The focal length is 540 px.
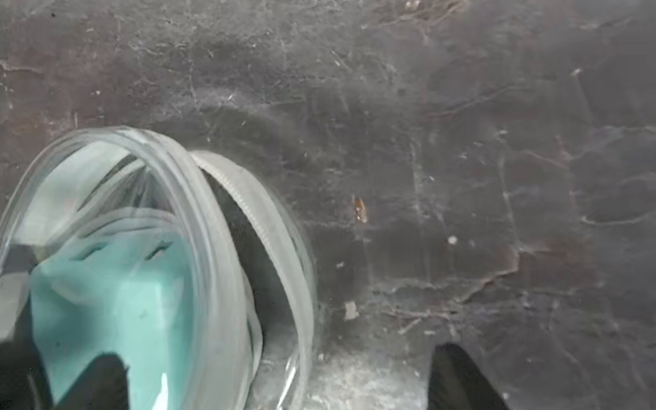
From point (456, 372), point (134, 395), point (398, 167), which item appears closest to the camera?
point (456, 372)

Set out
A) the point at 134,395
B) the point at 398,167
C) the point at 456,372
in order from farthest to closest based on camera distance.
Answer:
the point at 398,167
the point at 134,395
the point at 456,372

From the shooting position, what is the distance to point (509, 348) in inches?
5.78

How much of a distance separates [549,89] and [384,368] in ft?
0.26

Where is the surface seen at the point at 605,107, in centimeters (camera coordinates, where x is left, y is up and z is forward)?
(-6.6, 2.3, 13.8)

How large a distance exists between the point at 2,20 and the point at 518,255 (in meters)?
0.18

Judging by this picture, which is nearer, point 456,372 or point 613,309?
point 456,372

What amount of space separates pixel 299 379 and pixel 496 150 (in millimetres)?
76

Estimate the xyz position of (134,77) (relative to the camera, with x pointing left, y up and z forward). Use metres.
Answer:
(0.063, 0.038, 0.167)

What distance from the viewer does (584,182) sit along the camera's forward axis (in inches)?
5.51

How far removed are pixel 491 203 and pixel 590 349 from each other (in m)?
0.04

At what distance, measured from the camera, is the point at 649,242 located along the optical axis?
13.8cm

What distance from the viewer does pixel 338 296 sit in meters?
0.16

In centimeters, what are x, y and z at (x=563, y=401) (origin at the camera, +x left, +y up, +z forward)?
(-5.4, -4.0, 14.5)

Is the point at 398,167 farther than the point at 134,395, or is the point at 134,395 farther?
the point at 398,167

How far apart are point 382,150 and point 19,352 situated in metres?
0.10

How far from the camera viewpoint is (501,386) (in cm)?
14.8

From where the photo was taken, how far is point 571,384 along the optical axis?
144mm

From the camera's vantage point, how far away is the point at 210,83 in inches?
6.33

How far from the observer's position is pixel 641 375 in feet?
0.46

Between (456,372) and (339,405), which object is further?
(339,405)

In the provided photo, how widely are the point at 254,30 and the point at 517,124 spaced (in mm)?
77

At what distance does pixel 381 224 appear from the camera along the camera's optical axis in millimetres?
152
